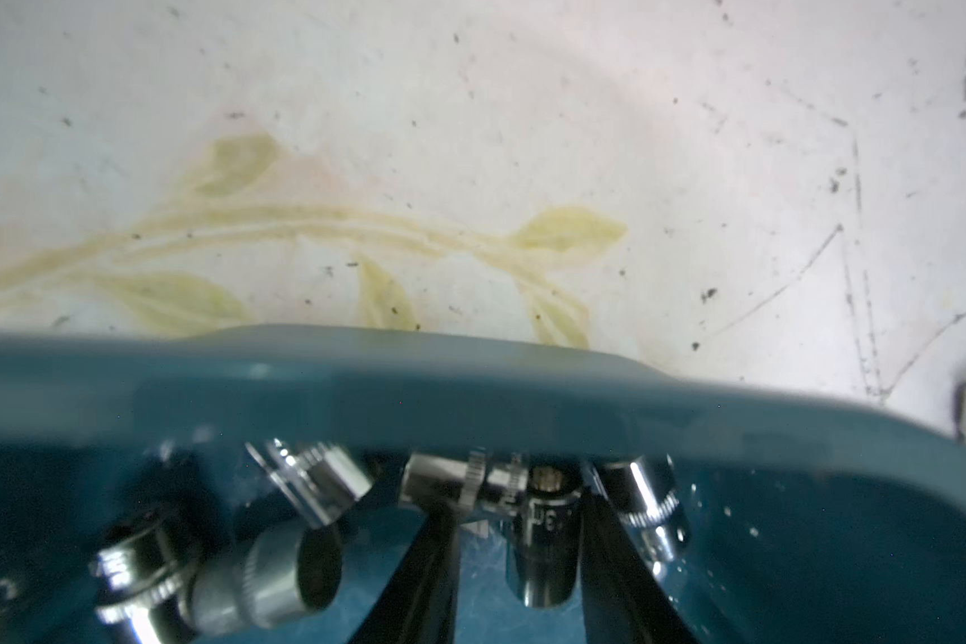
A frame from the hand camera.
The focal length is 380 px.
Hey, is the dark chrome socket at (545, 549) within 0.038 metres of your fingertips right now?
Yes.
